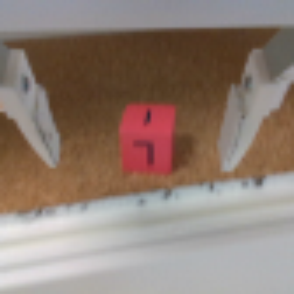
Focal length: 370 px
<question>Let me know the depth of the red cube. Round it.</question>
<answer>Approximately 0.24 m</answer>
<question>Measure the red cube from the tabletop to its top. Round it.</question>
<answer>Approximately 0.05 m</answer>
